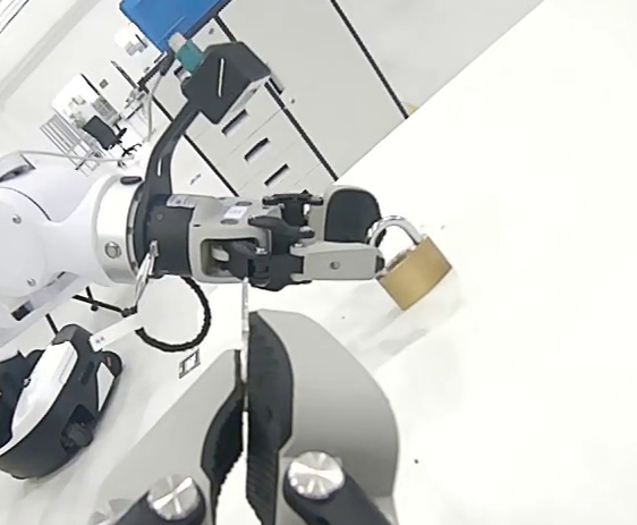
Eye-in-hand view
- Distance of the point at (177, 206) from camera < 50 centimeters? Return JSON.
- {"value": true}
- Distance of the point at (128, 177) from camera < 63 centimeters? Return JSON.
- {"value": true}
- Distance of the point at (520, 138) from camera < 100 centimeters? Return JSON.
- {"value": true}
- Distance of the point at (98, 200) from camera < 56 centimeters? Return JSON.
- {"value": true}
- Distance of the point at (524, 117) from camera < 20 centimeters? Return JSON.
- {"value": false}
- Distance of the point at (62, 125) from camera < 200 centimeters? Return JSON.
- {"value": false}
